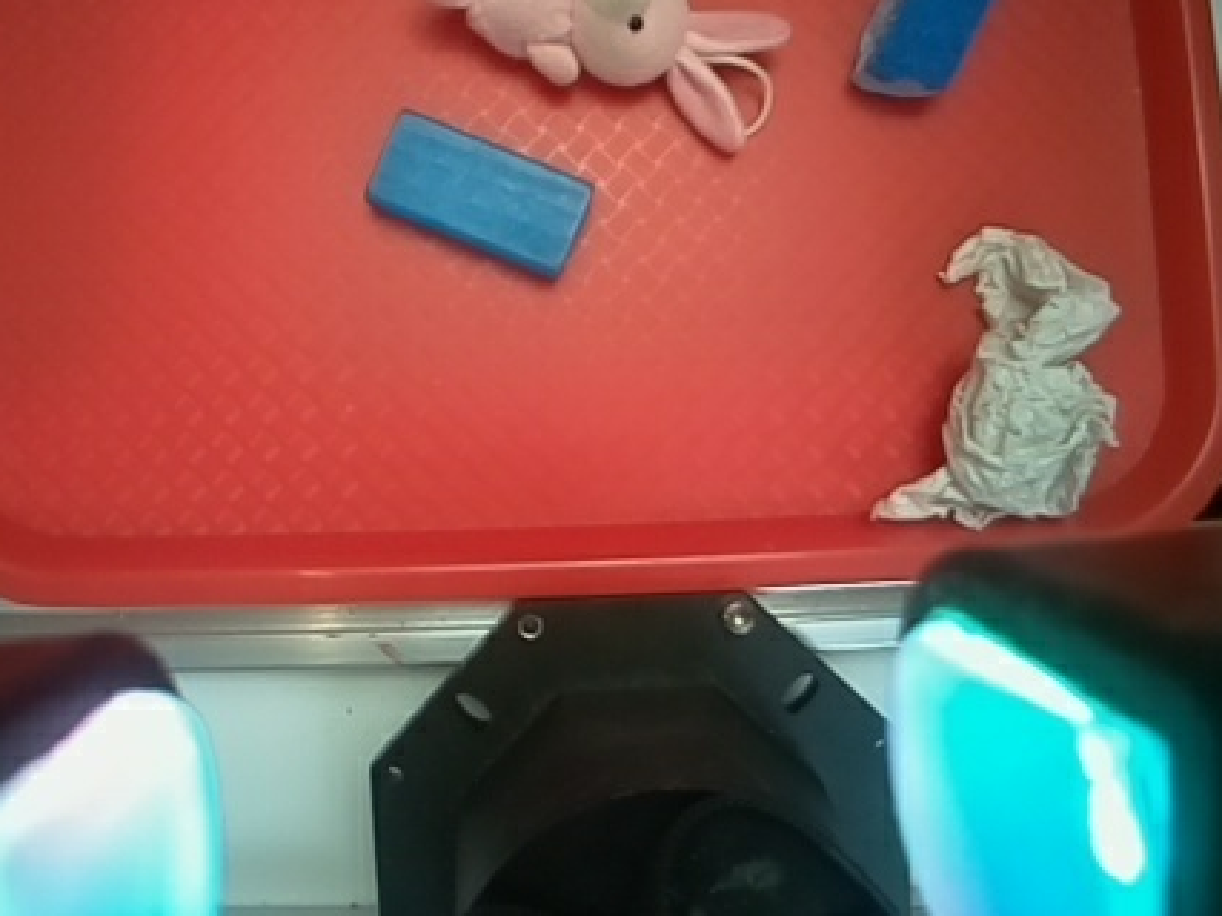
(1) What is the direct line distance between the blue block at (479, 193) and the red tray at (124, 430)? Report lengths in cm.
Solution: 13.3 cm
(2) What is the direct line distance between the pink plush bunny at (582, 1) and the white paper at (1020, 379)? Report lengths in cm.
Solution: 17.0 cm
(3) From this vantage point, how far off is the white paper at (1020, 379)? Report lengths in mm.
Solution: 277 mm
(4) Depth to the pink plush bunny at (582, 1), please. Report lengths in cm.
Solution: 27.2 cm
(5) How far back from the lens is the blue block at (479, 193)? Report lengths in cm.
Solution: 28.5 cm
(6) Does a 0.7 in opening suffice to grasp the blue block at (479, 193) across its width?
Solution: no
